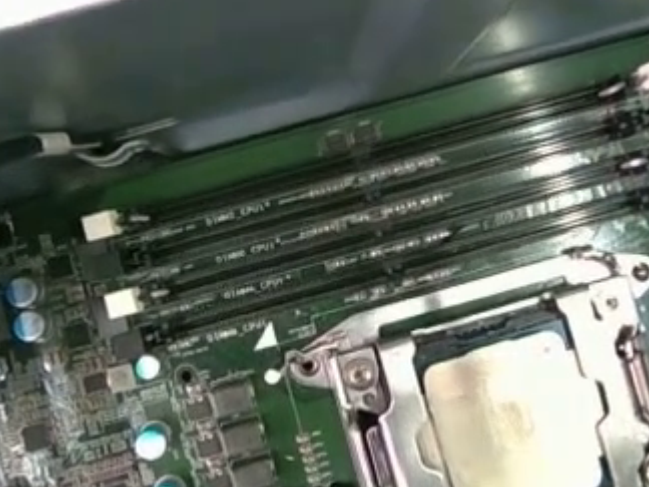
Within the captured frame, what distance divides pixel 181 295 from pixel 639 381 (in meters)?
0.123

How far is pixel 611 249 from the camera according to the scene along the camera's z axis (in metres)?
0.221

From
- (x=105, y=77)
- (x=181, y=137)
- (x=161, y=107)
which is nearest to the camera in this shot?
(x=105, y=77)

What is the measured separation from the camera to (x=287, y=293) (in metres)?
0.214

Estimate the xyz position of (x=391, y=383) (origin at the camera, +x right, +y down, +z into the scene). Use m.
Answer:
(0.017, 0.036, 0.208)

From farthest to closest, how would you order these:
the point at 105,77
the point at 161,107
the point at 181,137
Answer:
the point at 181,137, the point at 161,107, the point at 105,77

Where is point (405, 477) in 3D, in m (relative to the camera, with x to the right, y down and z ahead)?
(0.021, 0.060, 0.210)

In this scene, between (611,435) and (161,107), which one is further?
(611,435)

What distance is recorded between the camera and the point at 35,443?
0.209m

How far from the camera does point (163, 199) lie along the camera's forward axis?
0.212 meters

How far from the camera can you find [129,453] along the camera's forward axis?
21.1 cm

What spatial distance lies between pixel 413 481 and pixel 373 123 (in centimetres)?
9.5

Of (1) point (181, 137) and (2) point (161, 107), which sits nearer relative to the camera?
(2) point (161, 107)

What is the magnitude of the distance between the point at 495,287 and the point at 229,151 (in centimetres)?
8.0

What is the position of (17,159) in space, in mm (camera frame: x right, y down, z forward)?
(-63, -17, 160)

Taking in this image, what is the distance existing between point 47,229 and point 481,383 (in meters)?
0.122

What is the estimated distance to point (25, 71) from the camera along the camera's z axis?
12.0cm

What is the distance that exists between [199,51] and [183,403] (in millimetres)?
110

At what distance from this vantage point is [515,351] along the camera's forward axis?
21.0 centimetres

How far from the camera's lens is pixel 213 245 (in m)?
0.212

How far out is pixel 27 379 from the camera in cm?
20.9

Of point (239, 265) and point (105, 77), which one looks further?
point (239, 265)
